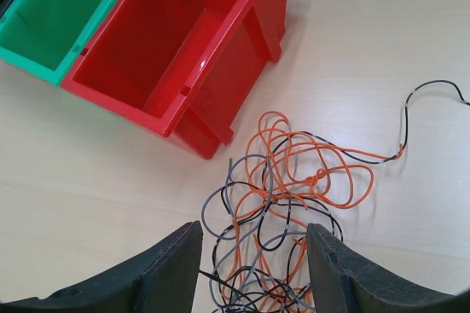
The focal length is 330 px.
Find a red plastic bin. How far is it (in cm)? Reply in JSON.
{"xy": [175, 60], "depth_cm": 33.7}
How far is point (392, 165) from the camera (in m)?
0.255
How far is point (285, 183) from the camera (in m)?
0.273
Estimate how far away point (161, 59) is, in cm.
32.6
